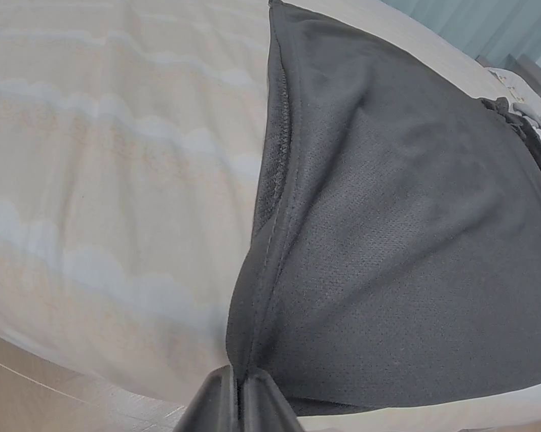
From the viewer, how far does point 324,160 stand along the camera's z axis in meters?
0.144

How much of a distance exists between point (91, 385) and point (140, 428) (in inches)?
4.53

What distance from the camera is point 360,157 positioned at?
6.23 inches

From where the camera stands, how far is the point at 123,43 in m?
0.157

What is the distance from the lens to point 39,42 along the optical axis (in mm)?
137

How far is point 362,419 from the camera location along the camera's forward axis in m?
0.110

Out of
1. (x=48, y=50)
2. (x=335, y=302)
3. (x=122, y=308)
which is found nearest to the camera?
(x=122, y=308)

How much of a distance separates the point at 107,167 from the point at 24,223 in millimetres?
44

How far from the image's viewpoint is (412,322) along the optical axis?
0.120 m

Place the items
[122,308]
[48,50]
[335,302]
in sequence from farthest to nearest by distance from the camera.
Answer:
[48,50]
[335,302]
[122,308]

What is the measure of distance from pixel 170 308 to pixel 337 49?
28.3cm

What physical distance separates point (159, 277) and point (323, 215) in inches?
3.17

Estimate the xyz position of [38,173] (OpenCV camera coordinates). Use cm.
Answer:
(-10.3, -2.2, 9.1)

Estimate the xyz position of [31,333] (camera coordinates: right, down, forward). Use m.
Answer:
(-0.110, 0.053, 0.083)

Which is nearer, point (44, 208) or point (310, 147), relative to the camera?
point (44, 208)

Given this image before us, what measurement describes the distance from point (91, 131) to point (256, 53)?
0.156 m

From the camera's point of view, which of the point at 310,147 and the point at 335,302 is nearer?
the point at 335,302

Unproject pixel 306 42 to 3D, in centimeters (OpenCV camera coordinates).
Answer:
(3.8, -16.9, 23.3)

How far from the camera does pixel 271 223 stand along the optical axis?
0.383 ft

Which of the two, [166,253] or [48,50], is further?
[48,50]

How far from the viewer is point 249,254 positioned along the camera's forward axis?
10.7 centimetres

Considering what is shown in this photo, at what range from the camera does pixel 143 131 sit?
0.395 feet

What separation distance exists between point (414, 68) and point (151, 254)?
1.239ft
